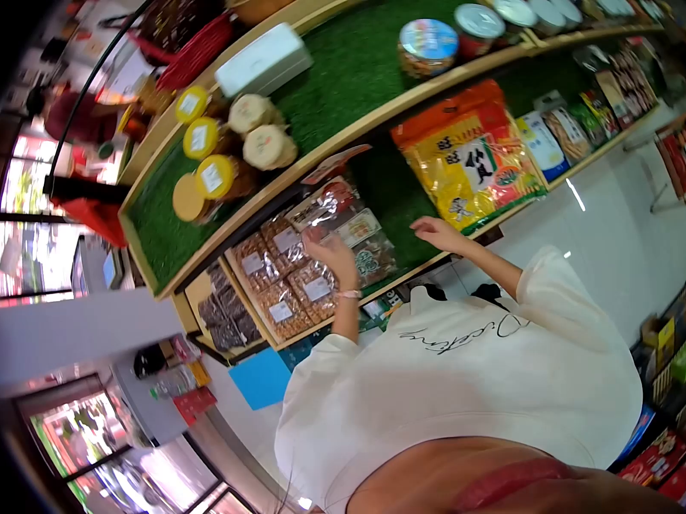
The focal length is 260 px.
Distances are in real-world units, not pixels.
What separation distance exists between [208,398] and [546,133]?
9.540ft

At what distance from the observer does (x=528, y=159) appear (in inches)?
25.25

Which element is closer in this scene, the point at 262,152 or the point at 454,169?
the point at 262,152

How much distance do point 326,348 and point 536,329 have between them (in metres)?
0.359

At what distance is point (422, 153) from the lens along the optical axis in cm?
72.8

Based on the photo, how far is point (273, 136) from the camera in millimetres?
371

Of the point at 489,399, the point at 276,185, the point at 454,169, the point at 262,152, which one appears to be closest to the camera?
the point at 489,399

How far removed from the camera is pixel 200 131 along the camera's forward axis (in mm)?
372

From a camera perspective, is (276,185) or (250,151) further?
(276,185)

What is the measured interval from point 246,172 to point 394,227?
53.4 centimetres

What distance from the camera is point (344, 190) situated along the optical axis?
0.768 metres

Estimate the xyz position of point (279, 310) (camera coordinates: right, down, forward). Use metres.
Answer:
(-0.235, 0.194, 0.926)

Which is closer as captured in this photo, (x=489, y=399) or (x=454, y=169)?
(x=489, y=399)

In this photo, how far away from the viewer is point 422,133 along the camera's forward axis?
69.7 cm

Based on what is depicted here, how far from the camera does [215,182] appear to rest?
37.8cm

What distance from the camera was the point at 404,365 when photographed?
0.876ft

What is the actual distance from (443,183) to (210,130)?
649 mm

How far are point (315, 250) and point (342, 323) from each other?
0.529ft

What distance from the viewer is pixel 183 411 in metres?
1.772

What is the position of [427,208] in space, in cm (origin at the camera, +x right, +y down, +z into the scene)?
(27.1, -15.7, 81.1)

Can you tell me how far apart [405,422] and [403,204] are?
2.340 ft

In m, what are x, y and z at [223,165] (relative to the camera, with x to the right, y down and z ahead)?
(-0.196, -0.146, 0.377)

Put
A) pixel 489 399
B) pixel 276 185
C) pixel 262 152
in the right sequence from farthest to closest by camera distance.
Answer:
pixel 276 185, pixel 262 152, pixel 489 399
